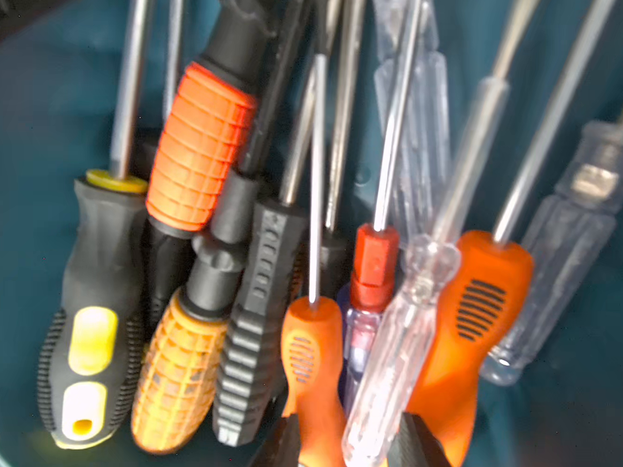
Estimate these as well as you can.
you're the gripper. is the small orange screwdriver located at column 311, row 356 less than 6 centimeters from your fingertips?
yes
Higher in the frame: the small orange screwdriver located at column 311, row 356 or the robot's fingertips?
the small orange screwdriver located at column 311, row 356
